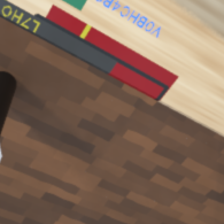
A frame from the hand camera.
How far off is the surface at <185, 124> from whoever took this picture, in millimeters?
That's 1196 millimeters.
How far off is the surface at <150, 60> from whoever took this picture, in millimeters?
That's 180 millimeters.
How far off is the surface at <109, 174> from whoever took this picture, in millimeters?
That's 1284 millimeters.
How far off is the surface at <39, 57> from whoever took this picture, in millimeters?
That's 999 millimeters.
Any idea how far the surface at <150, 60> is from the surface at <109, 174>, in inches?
Around 44.7 inches.
